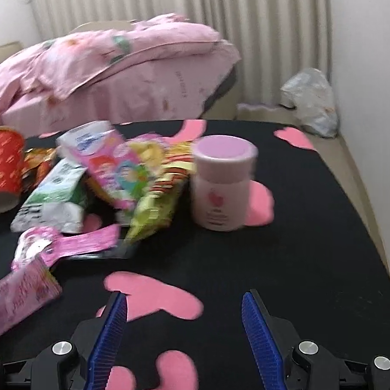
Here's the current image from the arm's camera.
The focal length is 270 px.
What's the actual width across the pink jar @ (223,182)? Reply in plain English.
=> The real width of the pink jar @ (223,182) is roughly 1.9 inches.
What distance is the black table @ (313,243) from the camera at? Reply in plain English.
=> The distance between the camera and the black table @ (313,243) comes out to 8.0 inches.
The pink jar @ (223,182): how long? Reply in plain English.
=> The physical length of the pink jar @ (223,182) comes to roughly 3.1 inches.
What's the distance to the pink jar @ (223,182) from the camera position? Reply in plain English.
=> The pink jar @ (223,182) is at a depth of 7.6 inches.
